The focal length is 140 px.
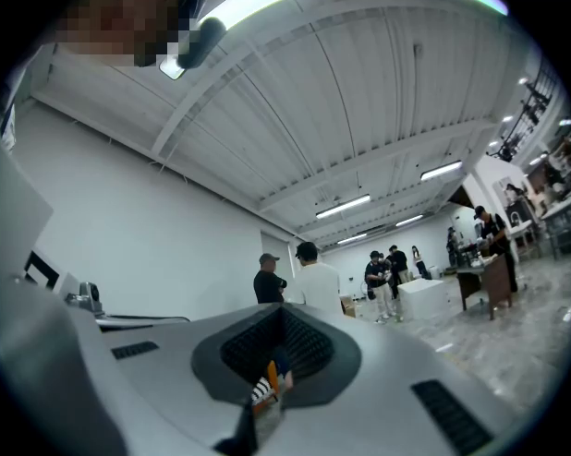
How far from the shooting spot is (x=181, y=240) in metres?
1.34

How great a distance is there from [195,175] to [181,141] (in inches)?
18.03

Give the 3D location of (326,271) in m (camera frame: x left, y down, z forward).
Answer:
(-0.385, 0.408, 1.238)

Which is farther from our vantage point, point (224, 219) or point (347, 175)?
point (347, 175)

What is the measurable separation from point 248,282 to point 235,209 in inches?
49.29

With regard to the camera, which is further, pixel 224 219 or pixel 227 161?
pixel 224 219

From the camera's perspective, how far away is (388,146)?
1.70m

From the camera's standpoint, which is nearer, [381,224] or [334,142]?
[334,142]

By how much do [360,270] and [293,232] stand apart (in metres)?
3.20

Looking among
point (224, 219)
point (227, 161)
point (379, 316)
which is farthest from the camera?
point (379, 316)

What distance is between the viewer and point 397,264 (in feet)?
11.81

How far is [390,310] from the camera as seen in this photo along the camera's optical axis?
2536 millimetres

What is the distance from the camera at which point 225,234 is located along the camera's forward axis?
6.494ft

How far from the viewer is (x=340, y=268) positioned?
17.212 feet

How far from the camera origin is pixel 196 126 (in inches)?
46.13

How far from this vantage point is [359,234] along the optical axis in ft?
15.45

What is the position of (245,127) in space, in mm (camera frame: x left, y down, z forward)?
(447, -1137, 1355)

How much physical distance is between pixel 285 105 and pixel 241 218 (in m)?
1.83

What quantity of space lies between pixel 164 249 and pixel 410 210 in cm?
630.5

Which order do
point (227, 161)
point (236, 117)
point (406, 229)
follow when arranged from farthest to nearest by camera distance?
point (406, 229) → point (227, 161) → point (236, 117)

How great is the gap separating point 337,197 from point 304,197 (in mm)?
698

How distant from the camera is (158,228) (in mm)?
1142

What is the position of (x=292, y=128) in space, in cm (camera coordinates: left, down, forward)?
(-8.7, -119.7, 148.3)
